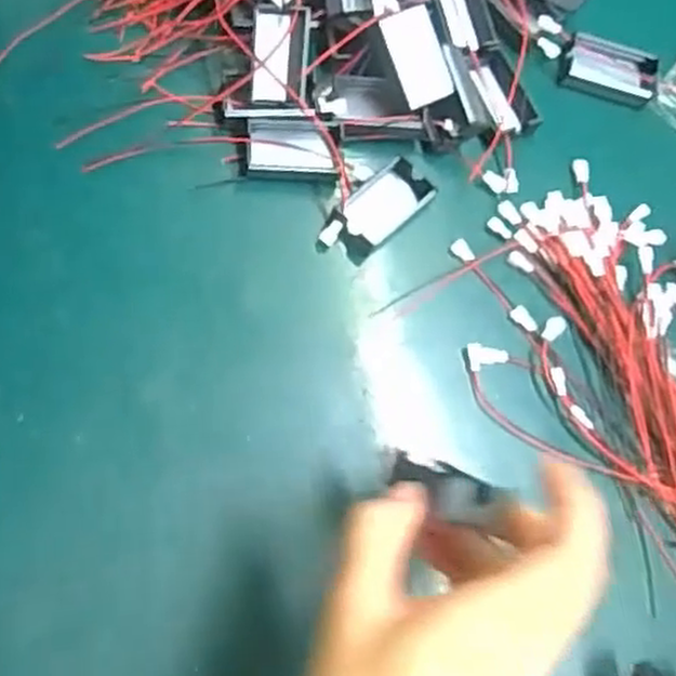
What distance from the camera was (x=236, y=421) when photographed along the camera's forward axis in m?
0.39

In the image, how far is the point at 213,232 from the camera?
16.44 inches

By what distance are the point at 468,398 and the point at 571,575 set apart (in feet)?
0.47

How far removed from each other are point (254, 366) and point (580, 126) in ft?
0.81

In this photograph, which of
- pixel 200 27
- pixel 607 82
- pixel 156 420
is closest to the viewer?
pixel 156 420

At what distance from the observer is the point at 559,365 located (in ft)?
1.42

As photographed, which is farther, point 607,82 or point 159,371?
point 607,82

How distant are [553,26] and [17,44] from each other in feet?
1.01

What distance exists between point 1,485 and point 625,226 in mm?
348

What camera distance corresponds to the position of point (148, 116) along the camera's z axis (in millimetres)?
421

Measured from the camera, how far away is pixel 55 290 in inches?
15.42

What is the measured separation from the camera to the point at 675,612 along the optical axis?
41.8 cm

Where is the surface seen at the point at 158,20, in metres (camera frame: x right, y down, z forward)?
(-0.102, -0.181, 0.434)

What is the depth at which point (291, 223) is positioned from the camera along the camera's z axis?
0.43 meters

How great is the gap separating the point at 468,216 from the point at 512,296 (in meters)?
0.05

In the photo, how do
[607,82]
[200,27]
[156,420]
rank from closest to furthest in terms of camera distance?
[156,420] < [200,27] < [607,82]

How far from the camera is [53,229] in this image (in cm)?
39.8

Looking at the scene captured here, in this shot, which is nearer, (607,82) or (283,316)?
(283,316)

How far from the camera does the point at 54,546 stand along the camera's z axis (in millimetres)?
364

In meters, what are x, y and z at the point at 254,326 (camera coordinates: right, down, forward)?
(-0.044, -0.007, 0.410)

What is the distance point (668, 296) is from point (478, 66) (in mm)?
163

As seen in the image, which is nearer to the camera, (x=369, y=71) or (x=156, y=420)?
(x=156, y=420)

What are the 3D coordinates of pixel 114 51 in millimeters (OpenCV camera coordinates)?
(-127, -162, 430)
